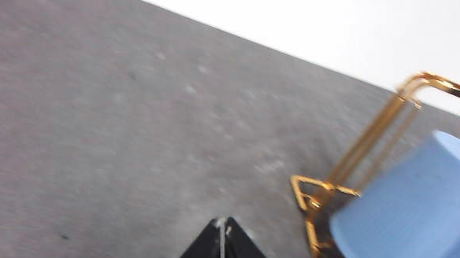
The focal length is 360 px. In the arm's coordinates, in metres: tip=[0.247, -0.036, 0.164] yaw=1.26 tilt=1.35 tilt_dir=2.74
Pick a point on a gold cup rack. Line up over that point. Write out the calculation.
Gold cup rack: at (374, 139)
Spot straight below the gripper: below the image
Offset right in the image ≈ 0.146 m
Offset up in the image ≈ 0.169 m
Image right, in the arm's axes = (cos(yaw), sin(yaw)) = (cos(1.26), sin(1.26)) = (0.306, 0.952)
Image up, in the arm's axes = (-sin(yaw), cos(yaw)) = (-0.952, 0.306)
Move = offset right × image right + offset up × image up = 0.146 × (0.306, 0.952) + 0.169 × (-0.952, 0.306) = (-0.116, 0.191) m
Goal = tip + move = (0.247, -0.036) + (-0.116, 0.191) = (0.131, 0.155) m
Length of the move = √((-0.116)² + 0.191²) = 0.223 m
Lined up already (within 0.02 m)? 0.223 ≥ 0.02, so no
